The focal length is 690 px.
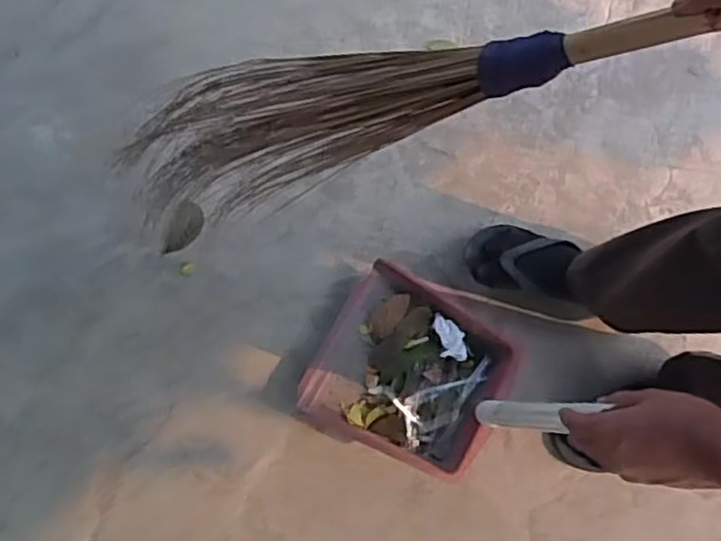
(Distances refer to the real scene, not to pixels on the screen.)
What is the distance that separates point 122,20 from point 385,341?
70.7 centimetres

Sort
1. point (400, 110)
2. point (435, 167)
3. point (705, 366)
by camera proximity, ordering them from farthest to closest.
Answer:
1. point (435, 167)
2. point (705, 366)
3. point (400, 110)

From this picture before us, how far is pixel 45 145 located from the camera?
114.0 centimetres

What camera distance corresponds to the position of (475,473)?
3.546ft

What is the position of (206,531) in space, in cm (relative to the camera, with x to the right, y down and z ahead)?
(-23.5, 39.8, 104.3)

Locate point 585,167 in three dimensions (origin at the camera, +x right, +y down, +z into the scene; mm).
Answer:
(383, -176, 1166)

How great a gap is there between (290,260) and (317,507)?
0.390 metres

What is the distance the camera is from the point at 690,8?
20.11 inches

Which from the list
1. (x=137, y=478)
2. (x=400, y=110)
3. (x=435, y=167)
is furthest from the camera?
(x=435, y=167)

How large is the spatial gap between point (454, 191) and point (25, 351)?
726 mm

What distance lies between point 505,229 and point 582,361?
9.80 inches

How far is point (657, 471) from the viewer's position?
523 mm

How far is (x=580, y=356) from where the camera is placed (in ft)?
3.671

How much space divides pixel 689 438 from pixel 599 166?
759mm

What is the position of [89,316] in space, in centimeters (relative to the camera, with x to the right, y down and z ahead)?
(-42.7, 7.2, 108.1)

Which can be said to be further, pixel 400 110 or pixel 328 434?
pixel 328 434

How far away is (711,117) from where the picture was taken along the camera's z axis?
1170mm

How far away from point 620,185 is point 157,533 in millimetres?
933

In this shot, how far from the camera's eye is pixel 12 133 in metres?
1.146

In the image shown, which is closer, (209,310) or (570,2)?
(209,310)

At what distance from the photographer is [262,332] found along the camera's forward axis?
108.5 cm

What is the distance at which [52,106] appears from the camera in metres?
1.152

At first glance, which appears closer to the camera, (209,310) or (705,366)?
(705,366)
